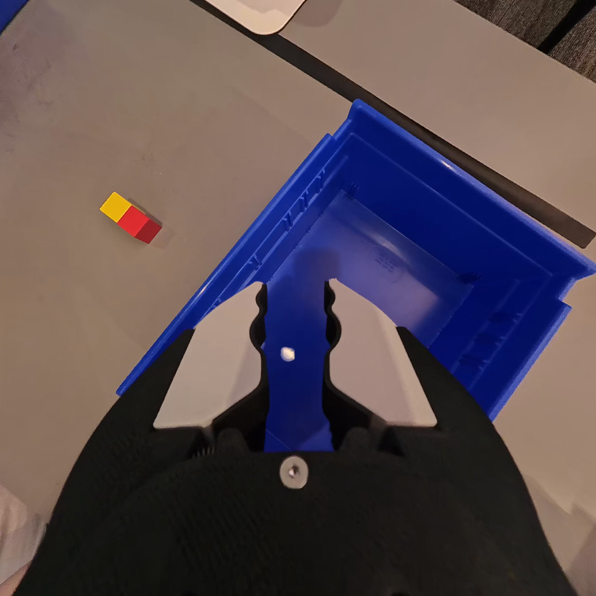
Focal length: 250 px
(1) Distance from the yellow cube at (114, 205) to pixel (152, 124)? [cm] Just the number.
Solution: 11.7
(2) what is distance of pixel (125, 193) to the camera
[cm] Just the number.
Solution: 29.4
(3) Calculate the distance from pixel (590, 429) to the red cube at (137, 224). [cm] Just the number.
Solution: 52.4
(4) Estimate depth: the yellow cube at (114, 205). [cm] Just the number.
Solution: 26.7
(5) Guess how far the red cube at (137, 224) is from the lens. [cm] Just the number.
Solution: 26.5
